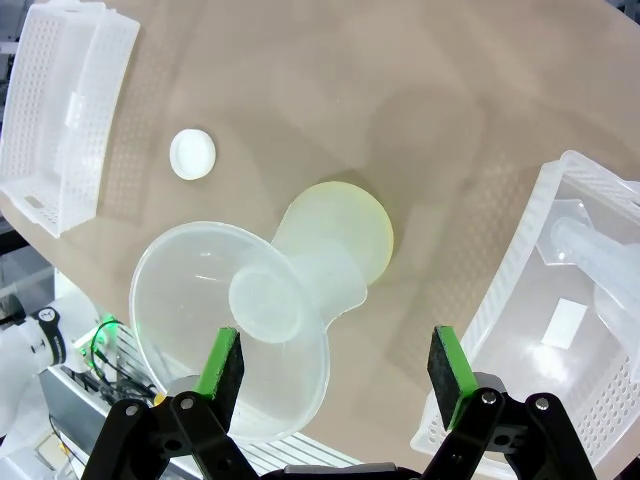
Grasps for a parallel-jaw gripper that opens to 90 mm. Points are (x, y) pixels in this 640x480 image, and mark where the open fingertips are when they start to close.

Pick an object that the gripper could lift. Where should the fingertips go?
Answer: [[194, 120], [195, 188]]

